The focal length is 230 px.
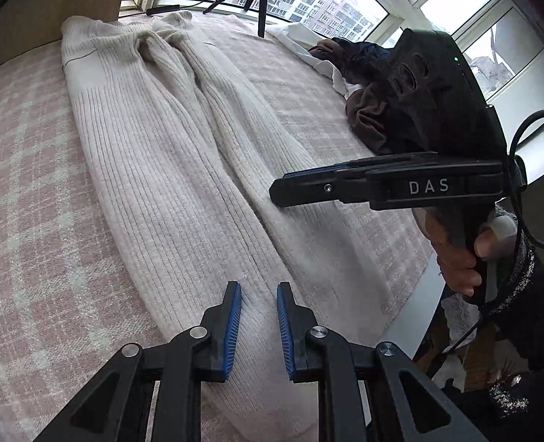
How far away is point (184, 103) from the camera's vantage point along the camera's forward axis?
0.157 m

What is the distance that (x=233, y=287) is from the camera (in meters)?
0.114

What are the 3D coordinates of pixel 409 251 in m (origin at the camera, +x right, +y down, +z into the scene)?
(0.186, 0.040, 0.266)

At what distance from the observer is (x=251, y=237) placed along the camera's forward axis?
0.139 metres

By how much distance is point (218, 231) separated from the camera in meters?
0.131

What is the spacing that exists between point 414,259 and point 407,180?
0.703ft

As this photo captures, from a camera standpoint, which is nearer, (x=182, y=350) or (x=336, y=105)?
(x=182, y=350)

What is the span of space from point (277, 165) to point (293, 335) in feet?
0.456

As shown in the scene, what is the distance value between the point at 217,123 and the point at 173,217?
0.310 ft

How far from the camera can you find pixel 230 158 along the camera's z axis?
16.5 cm

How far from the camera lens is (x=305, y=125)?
0.268 meters

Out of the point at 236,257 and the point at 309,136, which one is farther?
the point at 309,136

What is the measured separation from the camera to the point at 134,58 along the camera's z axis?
14.9cm

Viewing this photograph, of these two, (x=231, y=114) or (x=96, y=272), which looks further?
(x=231, y=114)

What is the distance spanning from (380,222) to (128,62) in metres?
0.321

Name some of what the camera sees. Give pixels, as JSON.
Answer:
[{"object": "pink plaid bed", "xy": [24, 200]}]

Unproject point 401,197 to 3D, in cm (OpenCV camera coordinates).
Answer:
(7.2, -1.3, 11.2)

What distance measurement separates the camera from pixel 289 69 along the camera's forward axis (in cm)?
34.1
